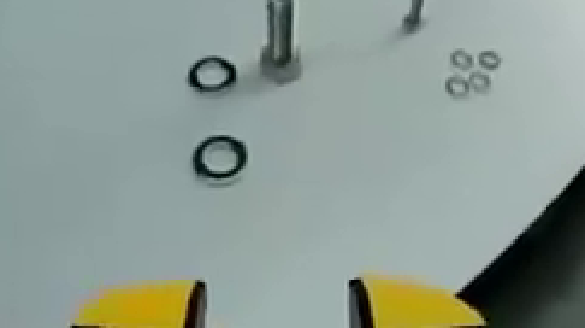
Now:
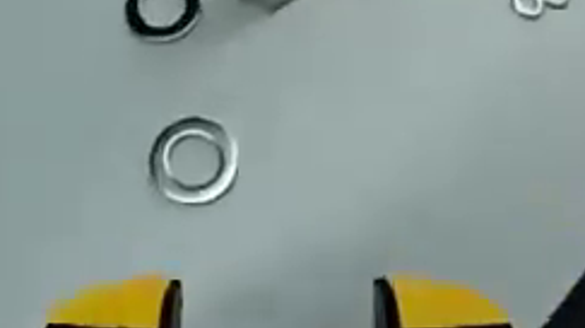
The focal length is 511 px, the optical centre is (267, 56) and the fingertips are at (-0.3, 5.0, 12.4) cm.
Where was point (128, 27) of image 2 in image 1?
[188, 85]
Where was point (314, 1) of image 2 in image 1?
[313, 79]
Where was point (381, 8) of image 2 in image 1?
[355, 85]
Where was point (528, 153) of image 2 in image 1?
[450, 180]
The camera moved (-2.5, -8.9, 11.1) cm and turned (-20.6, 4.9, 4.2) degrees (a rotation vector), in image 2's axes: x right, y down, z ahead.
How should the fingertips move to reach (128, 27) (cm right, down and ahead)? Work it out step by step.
In image 1: (188, 85)
Lens distortion: small
Corrected for the turn = (188, 85) rotated by (20.6, -4.9, -4.2) degrees = (133, -97)
Shift in y = -97 - 27 = -124 px
Pixels from centre = -97 - 56 = -153 px
Depth = (focal length × move down - pixels from centre × move ahead) / shift = (511 × (-8.9) - (-153) × 11.1) / (-124) = (-4547.9 - (-1698.3)) / (-124) = -2849.6 / (-124) = 23.0 cm
Right of the camera = (x - centre x) × depth / focal length = (128 - 267) × 23.0 / 511 = -6.3 cm
Down from the camera = (y - centre y) × depth / focal length = (27 - 56) × 23.0 / 511 = -1.3 cm
Offset = (right, down, depth) - fingertips = (-6.3, -1.3, 23.0) - (-0.3, 5.0, 12.4) = (-6.0, -6.3, 10.6) cm
Between the fingers? no
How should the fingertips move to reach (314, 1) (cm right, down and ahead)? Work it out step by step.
In image 1: (313, 79)
Lens distortion: small
Corrected for the turn = (313, 79) rotated by (20.6, -4.9, -4.2) degrees = (265, -112)
Shift in y = -112 - 1 = -113 px
Pixels from centre = -112 - 56 = -168 px
Depth = (focal length × move down - pixels from centre × move ahead) / shift = (511 × (-8.9) - (-168) × 11.1) / (-113) = (-4547.9 - (-1864.8)) / (-113) = -2683.1 / (-113) = 23.7 cm
Right of the camera = (x - centre x) × depth / focal length = (314 - 267) × 23.7 / 511 = 2.2 cm
Down from the camera = (y - centre y) × depth / focal length = (1 - 56) × 23.7 / 511 = -2.6 cm
Offset = (right, down, depth) - fingertips = (2.2, -2.6, 23.7) - (-0.3, 5.0, 12.4) = (2.5, -7.6, 11.3) cm
Between the fingers? no
